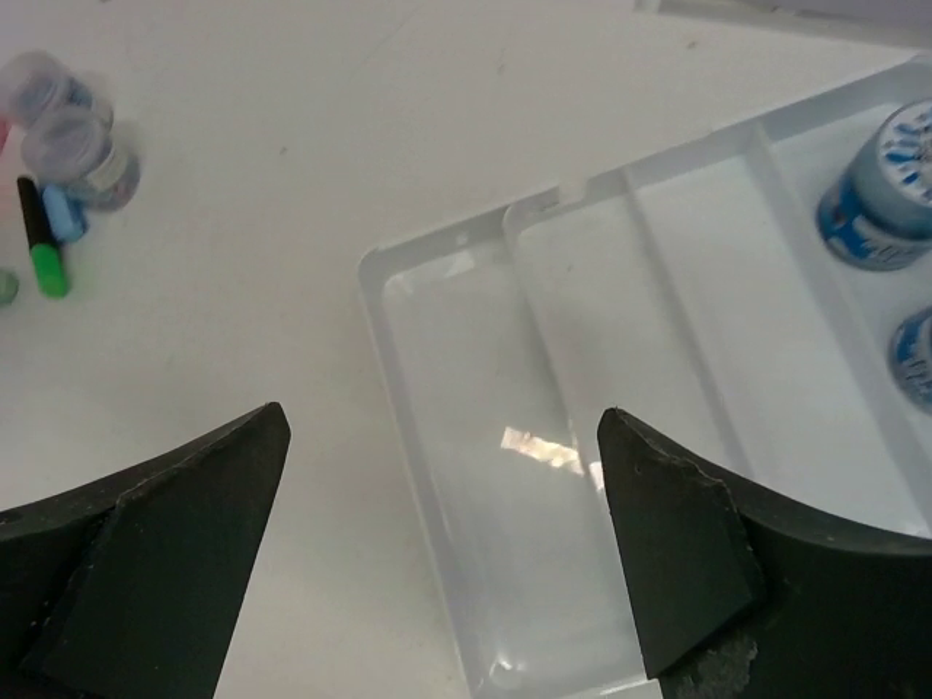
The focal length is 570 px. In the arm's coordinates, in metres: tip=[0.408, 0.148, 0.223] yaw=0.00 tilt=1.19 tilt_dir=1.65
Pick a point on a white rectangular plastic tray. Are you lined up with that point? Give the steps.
White rectangular plastic tray: pixel (680, 297)
Spot straight below the gripper: (522, 483)
Offset right in the picture ~ 0.098 m
Offset up in the picture ~ 0.107 m
Picture right, in the arm's axes = (cos(yaw), sin(yaw)) = (cos(0.00), sin(0.00)) = (1.000, 0.000)
Picture up, in the arm's axes = (-sin(yaw), cos(yaw)) = (0.000, 1.000)
Move = offset right * picture right + offset up * picture up = 0.098 * (1.000, 0.000) + 0.107 * (0.000, 1.000) = (0.098, 0.107) m
New position = tip + move = (0.408, 0.148) + (0.098, 0.107) = (0.506, 0.255) m
Distance to move = sqrt(0.098**2 + 0.107**2) = 0.145 m
Lined up (within 0.02 m)? 0.145 >= 0.02, so no
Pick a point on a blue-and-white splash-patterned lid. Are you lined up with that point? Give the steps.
Blue-and-white splash-patterned lid: pixel (905, 141)
Spot straight below the gripper: (522, 483)
Offset right in the picture ~ 0.198 m
Offset up in the picture ~ 0.156 m
Picture right, in the arm's axes = (cos(yaw), sin(yaw)) = (cos(0.00), sin(0.00)) = (1.000, 0.000)
Picture up, in the arm's axes = (-sin(yaw), cos(yaw)) = (0.000, 1.000)
Move = offset right * picture right + offset up * picture up = 0.198 * (1.000, 0.000) + 0.156 * (0.000, 1.000) = (0.198, 0.156) m
New position = tip + move = (0.408, 0.148) + (0.198, 0.156) = (0.606, 0.304) m
Distance to move = sqrt(0.198**2 + 0.156**2) = 0.252 m
Lined up (within 0.02 m)? 0.252 >= 0.02, so no
